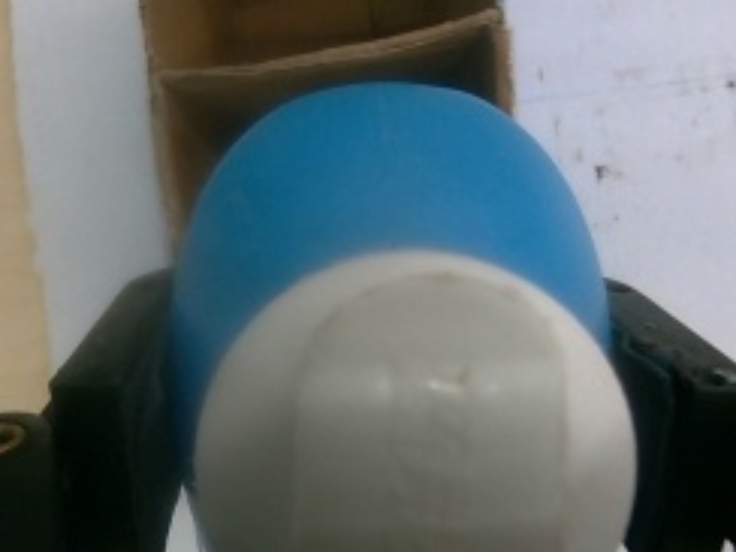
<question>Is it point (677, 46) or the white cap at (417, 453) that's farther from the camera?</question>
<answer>Point (677, 46).</answer>
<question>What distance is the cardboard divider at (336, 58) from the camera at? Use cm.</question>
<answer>17.7 centimeters.</answer>
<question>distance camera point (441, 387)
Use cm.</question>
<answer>6.1 centimeters.</answer>
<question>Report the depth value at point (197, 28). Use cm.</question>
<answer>24.1 centimeters.</answer>
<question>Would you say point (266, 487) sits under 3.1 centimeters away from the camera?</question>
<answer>No.</answer>
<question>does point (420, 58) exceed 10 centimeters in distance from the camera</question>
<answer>Yes.</answer>
